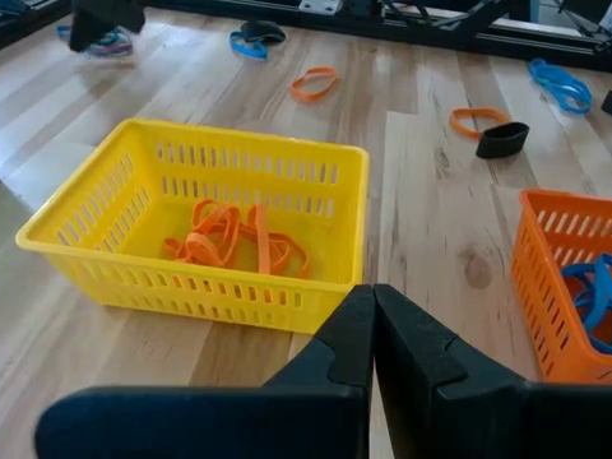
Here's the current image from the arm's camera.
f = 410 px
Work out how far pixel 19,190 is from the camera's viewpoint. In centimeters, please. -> Approximately 29.7 cm
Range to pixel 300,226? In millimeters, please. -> Approximately 279 mm
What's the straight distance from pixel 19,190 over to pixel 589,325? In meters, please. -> Approximately 0.362 m
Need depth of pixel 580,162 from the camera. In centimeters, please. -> Approximately 36.0 cm
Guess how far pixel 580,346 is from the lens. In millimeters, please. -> Approximately 161 mm
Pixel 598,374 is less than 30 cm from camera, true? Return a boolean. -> True
